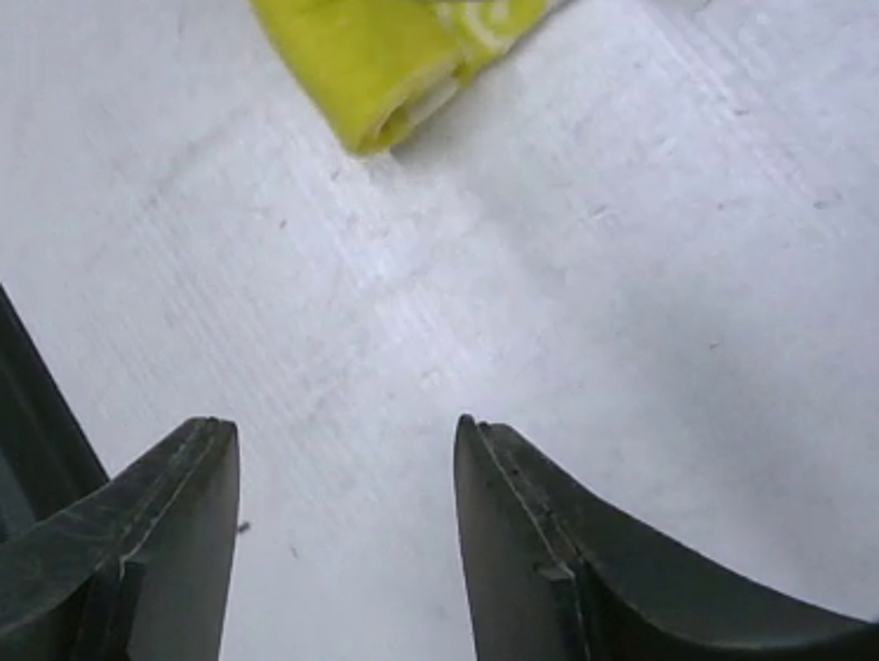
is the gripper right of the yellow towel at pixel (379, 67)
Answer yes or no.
No.
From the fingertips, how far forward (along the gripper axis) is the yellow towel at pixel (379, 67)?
Approximately 15.6 cm.
